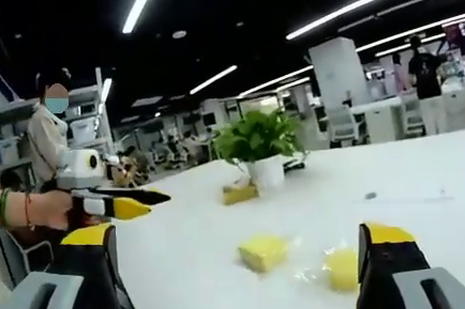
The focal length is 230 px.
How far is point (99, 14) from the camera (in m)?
2.186
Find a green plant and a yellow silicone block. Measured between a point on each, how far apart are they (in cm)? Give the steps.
Green plant: at (263, 135), depth ≈ 86.2 cm
Yellow silicone block: at (263, 250), depth ≈ 39.2 cm
Gap across the image ≈ 21.8 cm
Depth gap = 86.2 - 39.2 = 47.0 cm
Distance = √(gap across the image² + depth gap²) = √(21.8² + 47.0²) = 51.8 cm
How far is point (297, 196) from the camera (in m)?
0.724
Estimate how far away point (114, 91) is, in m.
4.679
